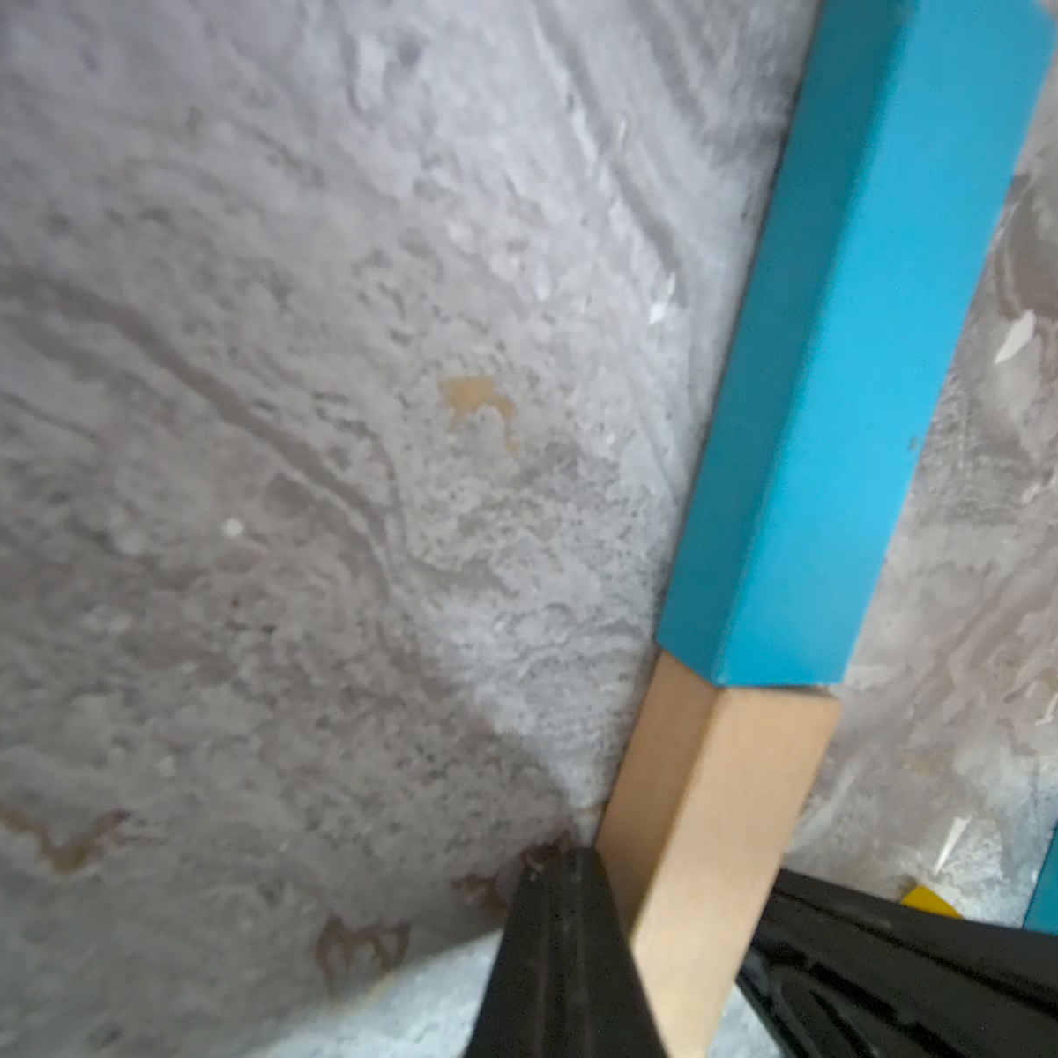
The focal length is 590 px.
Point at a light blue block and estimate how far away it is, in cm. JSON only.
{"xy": [926, 75], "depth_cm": 6.8}
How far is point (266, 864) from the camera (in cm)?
7.3
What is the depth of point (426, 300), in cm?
6.4
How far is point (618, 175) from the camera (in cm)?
7.0
